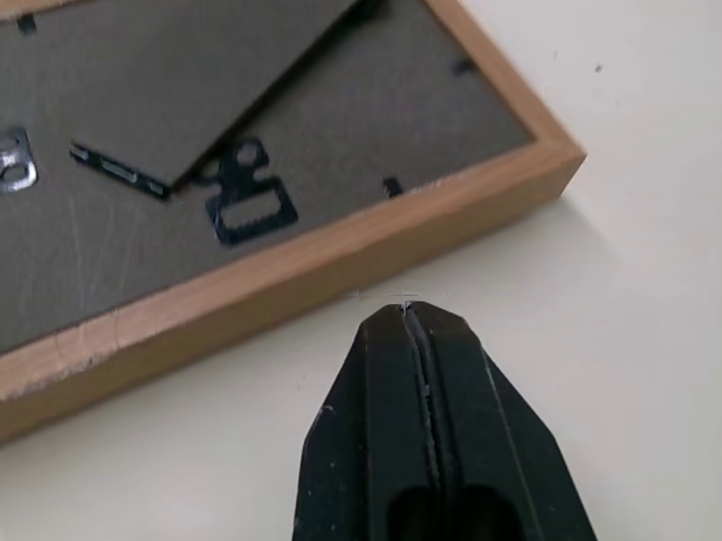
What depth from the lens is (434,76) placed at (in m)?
0.159

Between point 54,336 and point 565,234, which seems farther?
point 565,234

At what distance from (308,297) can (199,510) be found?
56 mm

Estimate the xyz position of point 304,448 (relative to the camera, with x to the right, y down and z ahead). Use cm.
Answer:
(-0.7, 2.1, 6.4)

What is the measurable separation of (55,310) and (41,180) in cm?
3.8

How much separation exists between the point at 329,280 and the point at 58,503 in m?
0.080

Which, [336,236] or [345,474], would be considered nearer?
[345,474]

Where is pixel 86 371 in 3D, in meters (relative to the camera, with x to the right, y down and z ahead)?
(-0.059, 0.022, 0.115)

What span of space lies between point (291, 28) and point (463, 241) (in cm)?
8.1

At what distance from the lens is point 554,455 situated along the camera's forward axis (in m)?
0.064

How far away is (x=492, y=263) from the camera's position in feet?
0.513

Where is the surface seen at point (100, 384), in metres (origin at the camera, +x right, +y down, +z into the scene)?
(-0.060, 0.026, 0.122)

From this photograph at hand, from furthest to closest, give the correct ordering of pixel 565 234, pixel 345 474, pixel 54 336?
pixel 565 234 → pixel 54 336 → pixel 345 474

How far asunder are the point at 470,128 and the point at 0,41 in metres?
0.140

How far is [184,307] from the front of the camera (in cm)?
12.0

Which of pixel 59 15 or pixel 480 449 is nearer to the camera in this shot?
pixel 480 449

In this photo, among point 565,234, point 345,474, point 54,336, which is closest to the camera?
point 345,474

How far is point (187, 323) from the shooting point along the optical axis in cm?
12.0

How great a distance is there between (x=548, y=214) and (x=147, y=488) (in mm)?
132

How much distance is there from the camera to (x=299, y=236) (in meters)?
0.131

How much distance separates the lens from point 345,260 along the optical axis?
13.2 centimetres

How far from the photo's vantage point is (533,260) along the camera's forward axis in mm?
157

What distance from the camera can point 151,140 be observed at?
0.140m
